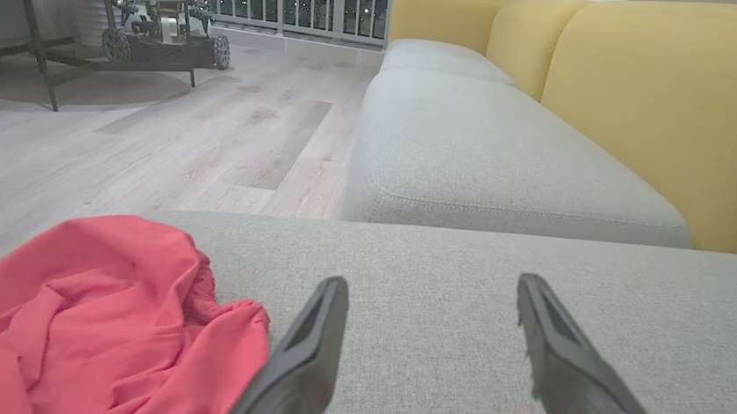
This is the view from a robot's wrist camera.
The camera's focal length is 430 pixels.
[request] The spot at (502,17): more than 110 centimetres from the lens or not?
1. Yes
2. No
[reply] 1
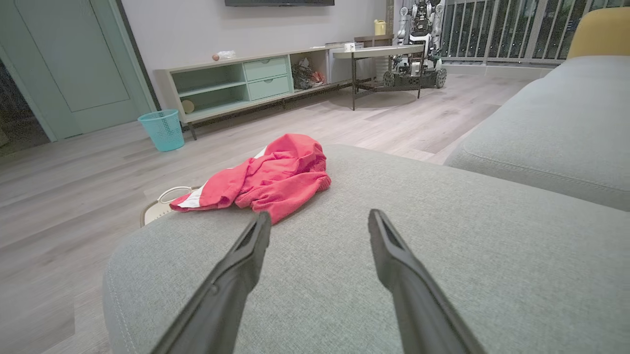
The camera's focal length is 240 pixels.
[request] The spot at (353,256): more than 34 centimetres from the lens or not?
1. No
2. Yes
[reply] 1
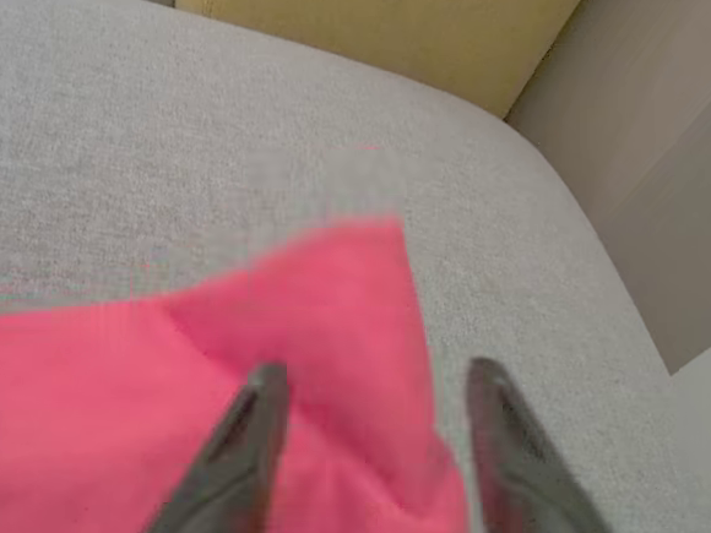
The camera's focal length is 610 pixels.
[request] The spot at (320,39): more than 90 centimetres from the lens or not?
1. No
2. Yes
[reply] 1
